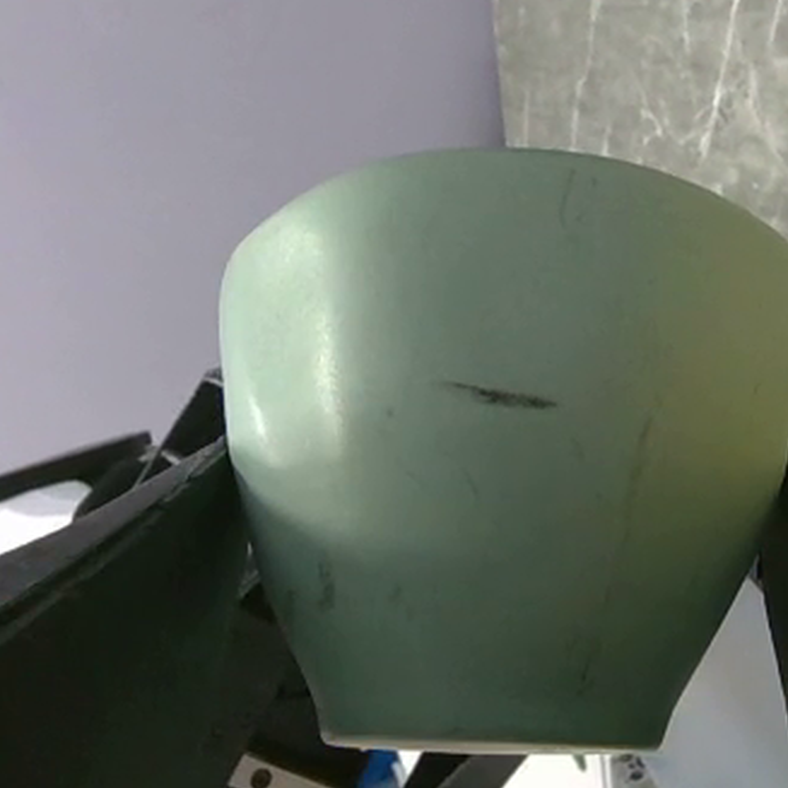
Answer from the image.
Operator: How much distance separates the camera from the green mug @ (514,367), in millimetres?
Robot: 102mm
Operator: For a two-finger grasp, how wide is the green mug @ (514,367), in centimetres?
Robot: 7.0cm
